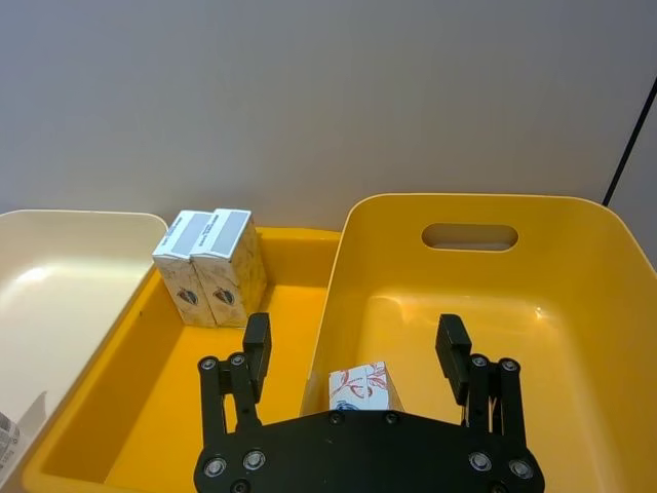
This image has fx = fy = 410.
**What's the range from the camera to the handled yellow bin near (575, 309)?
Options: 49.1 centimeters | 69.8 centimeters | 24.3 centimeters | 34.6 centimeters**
34.6 centimeters

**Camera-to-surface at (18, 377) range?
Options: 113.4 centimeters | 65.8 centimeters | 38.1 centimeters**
38.1 centimeters

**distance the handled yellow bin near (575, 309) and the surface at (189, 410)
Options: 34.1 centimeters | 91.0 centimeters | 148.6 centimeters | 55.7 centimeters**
34.1 centimeters

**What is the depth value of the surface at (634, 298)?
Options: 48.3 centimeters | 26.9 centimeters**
26.9 centimeters

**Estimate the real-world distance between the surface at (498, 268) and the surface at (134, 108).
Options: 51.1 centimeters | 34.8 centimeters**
34.8 centimeters

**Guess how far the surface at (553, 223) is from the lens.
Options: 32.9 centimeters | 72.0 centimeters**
32.9 centimeters

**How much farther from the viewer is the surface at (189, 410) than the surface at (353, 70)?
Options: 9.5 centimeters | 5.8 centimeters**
5.8 centimeters

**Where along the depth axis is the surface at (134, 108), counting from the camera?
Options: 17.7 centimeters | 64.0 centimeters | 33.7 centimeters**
33.7 centimeters

